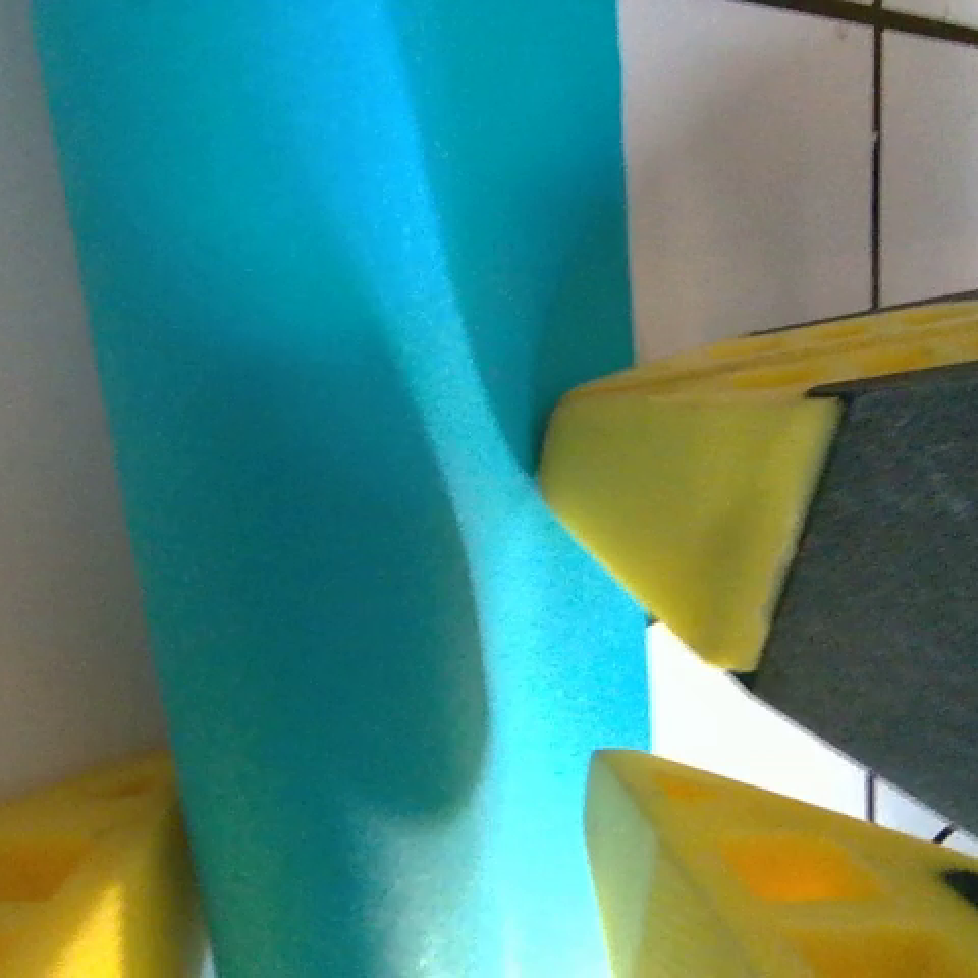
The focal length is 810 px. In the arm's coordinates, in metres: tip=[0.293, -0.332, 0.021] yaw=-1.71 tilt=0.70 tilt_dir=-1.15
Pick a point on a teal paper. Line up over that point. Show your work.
Teal paper: at (347, 208)
Going straight down, the gripper lands at: (399, 787)
Gap right in the picture ≈ -0.009 m
Gap up in the picture ≈ 0.063 m
Picture right, in the arm's axes = (cos(yaw), sin(yaw)) = (cos(-1.71), sin(-1.71)) = (-0.139, -0.990)
Picture up, in the arm's axes = (-sin(yaw), cos(yaw)) = (0.990, -0.139)
Move = gap right × picture right + gap up × picture up = -0.009 × (-0.139, -0.990) + 0.063 × (0.990, -0.139) = (0.064, 0.000) m
Target = tip + move = (0.293, -0.332) + (0.064, 0.000) = (0.357, -0.332) m
Length of the move = √(0.064² + 0.000²) = 0.064 m
Already lined up (within 0.02 m)? 0.064 ≥ 0.02, so no
